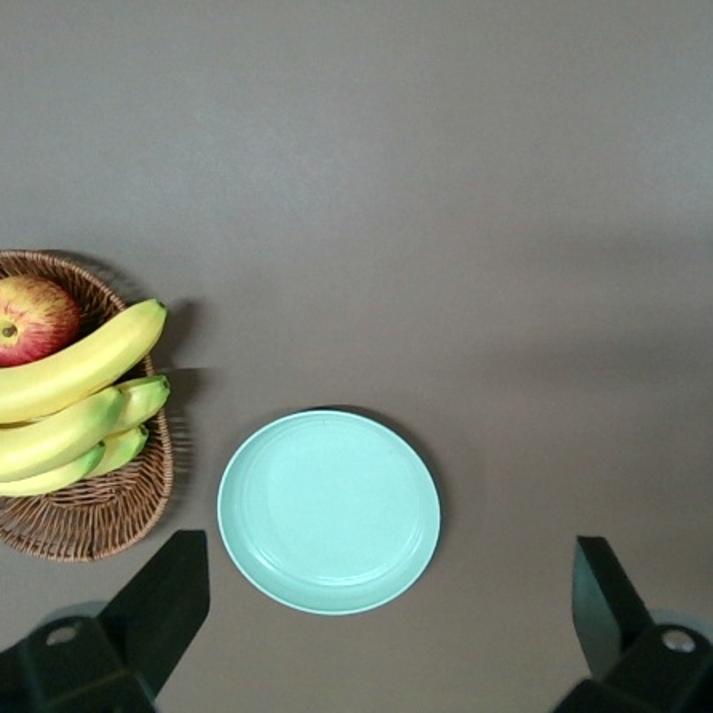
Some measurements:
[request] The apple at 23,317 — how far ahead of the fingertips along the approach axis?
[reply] 31 cm.
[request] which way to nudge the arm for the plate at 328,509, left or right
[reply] Left.
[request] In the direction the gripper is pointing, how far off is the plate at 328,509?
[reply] 40 cm.
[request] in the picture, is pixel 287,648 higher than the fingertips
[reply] No.
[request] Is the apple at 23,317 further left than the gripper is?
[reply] Yes.
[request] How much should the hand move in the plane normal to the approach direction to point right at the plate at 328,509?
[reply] Left: 9 cm, down: 13 cm.
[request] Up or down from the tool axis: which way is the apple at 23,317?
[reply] Up.
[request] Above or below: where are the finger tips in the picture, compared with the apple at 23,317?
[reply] Below.
